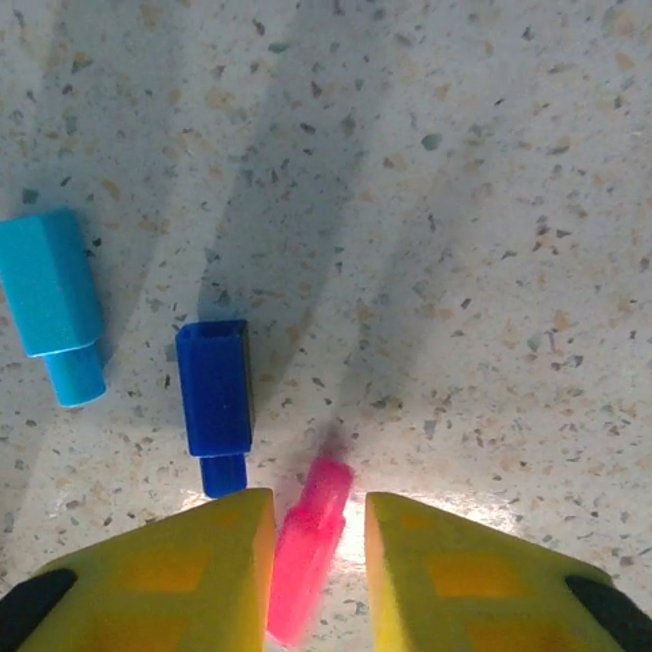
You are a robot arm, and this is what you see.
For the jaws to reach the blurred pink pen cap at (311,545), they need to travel 0.001 meters to the left, 0.016 meters down and 0.008 meters forward.
